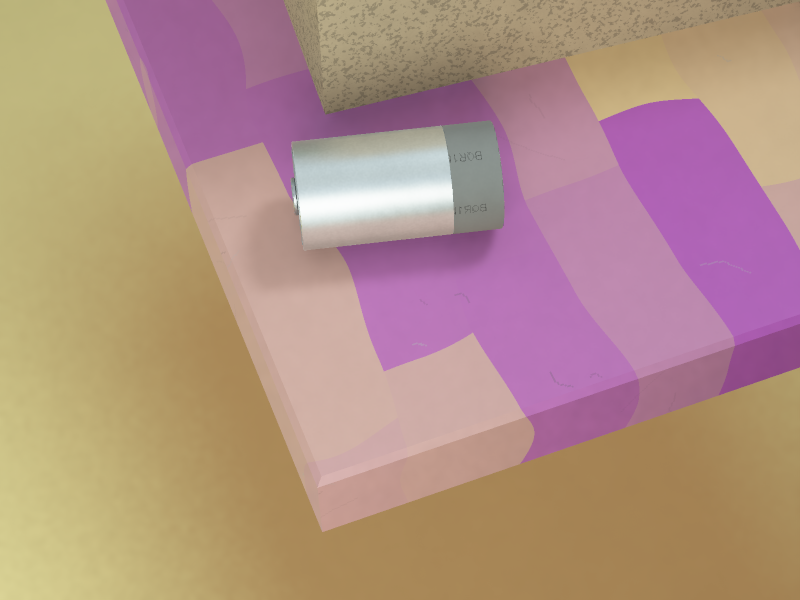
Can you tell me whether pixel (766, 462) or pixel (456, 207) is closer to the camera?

pixel (456, 207)

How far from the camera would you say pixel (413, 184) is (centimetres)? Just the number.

57

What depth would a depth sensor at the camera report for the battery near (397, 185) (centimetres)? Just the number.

57

